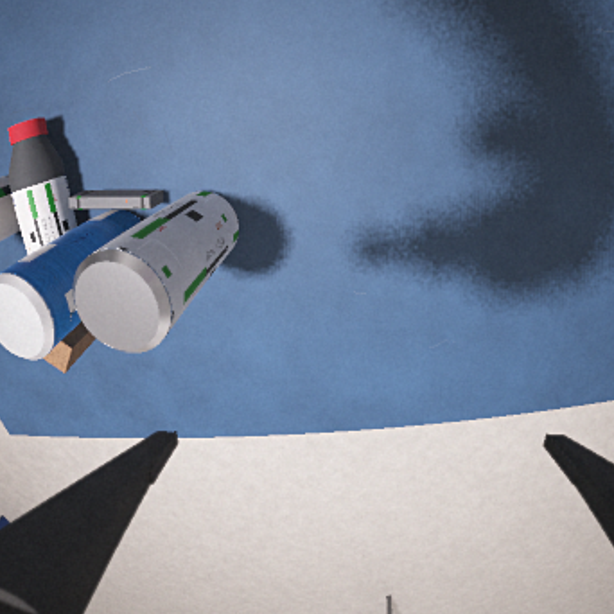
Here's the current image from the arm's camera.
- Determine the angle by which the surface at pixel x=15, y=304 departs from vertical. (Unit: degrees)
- 90°
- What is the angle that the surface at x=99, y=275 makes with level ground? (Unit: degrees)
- 0°
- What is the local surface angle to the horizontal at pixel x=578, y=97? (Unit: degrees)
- 0°
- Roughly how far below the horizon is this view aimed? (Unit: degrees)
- 63°
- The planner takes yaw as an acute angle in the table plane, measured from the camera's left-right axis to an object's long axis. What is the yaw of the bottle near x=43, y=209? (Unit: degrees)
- 85°
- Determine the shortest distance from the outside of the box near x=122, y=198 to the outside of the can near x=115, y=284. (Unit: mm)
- 10 mm
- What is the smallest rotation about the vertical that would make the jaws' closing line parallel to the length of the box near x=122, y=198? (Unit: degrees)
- 6°
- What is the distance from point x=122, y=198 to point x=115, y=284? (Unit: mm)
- 124 mm
